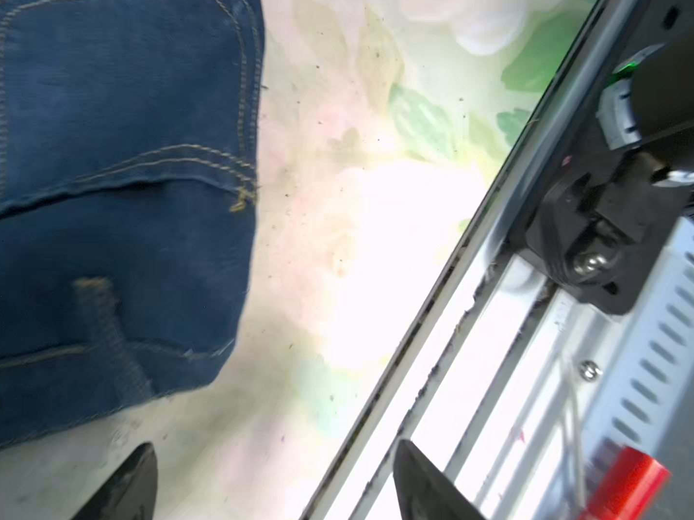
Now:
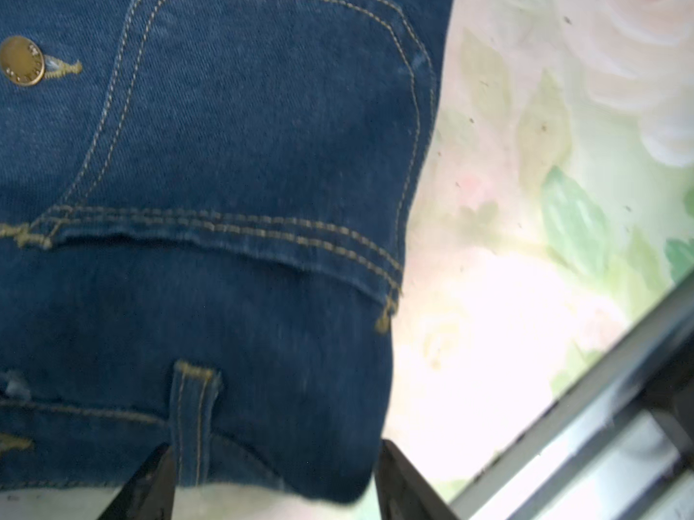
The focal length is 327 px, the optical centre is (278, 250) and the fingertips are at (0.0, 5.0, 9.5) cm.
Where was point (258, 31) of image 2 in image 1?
[100, 27]
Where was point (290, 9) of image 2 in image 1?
[123, 3]
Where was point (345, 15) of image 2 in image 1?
out of view
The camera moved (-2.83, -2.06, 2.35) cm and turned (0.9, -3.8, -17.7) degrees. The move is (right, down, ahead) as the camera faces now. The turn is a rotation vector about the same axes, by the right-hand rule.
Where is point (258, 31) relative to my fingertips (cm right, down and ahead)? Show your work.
Same point in image 1: (100, 27)
Lens distortion: small, but non-square pixels can throw off triangulation
Estimated depth ≈ 12.3 cm
Right of the camera ≈ -0.7 cm
Down from the camera ≈ -7.8 cm
Offset = (right, down, depth) - fingertips = (-0.7, -7.8, 12.3) - (0.0, 5.0, 9.5) = (-0.7, -12.8, 2.8) cm
Would the fingertips close on that exact spot? no
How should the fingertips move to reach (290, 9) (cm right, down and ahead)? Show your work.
Same point in image 1: (123, 3)
Lens distortion: small, but non-square pixels can throw off triangulation
Estimated depth ≈ 12.4 cm
Right of the camera ≈ 0.5 cm
Down from the camera ≈ -8.6 cm
Offset = (right, down, depth) - fingertips = (0.5, -8.6, 12.4) - (0.0, 5.0, 9.5) = (0.5, -13.6, 2.9) cm
Would the fingertips close on that exact spot? no
